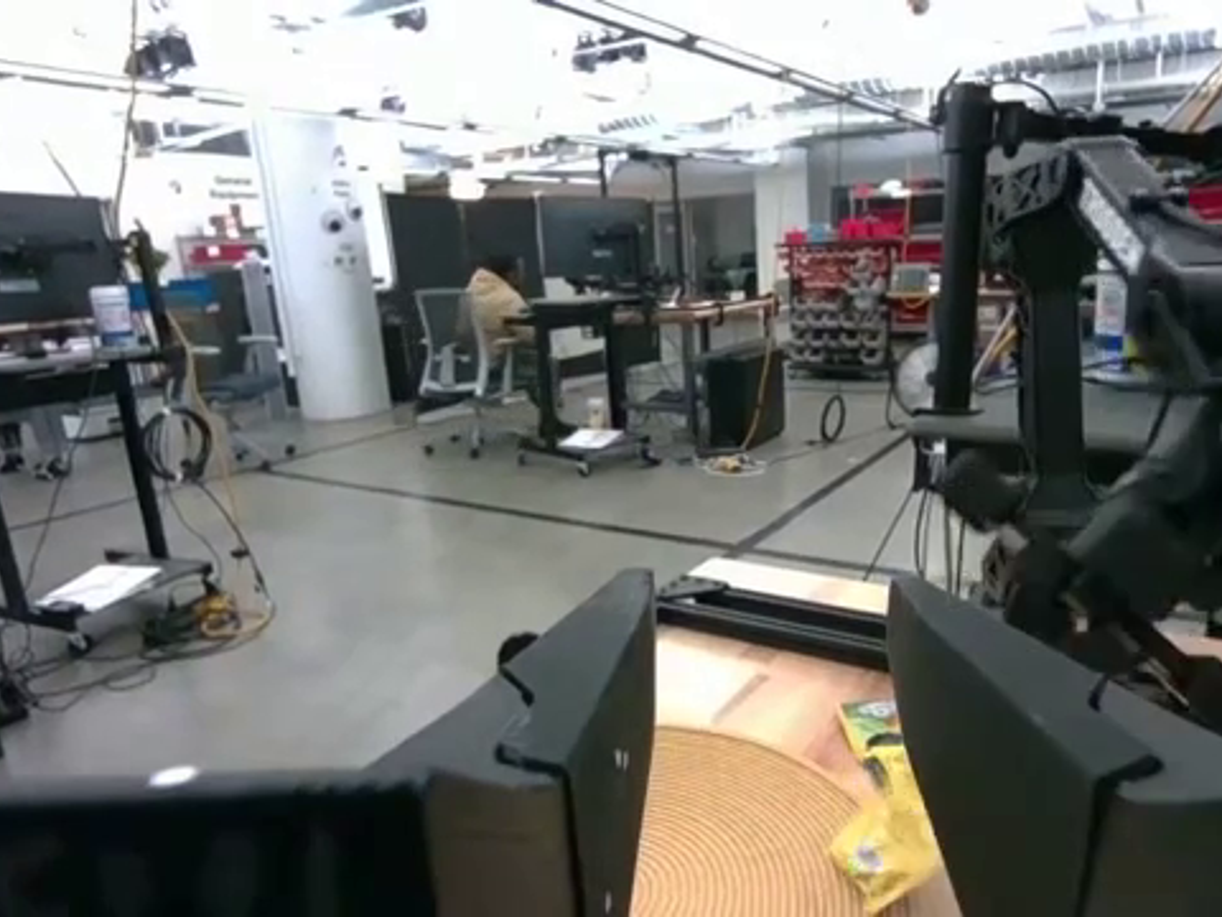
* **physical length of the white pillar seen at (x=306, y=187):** 2.08 metres.
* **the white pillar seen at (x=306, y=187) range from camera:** 5.69 metres.
